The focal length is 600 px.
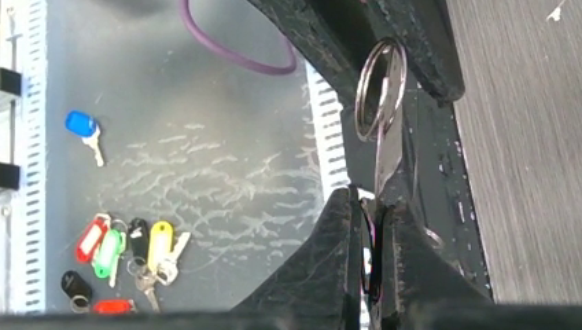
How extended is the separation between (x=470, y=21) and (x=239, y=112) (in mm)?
236

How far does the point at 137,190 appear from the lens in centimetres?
63.5

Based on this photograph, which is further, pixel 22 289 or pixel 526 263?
pixel 22 289

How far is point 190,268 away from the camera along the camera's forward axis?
584mm

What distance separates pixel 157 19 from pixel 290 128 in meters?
0.22

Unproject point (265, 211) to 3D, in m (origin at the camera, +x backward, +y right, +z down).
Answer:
(-0.554, -0.021, 0.041)

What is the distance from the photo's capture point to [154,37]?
2.182 feet

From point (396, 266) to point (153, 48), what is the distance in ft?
1.99

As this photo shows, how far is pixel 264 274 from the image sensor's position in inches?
21.35

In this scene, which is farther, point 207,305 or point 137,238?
point 137,238

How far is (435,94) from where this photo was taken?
0.14 m

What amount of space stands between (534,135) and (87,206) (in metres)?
0.46

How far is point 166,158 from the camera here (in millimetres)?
623

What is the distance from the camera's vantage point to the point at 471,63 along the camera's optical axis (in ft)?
1.57

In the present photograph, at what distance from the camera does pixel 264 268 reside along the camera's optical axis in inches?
21.39

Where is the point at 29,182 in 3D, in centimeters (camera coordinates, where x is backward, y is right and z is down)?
(-71.7, -28.7, 1.8)

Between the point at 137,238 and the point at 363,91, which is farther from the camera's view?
the point at 137,238
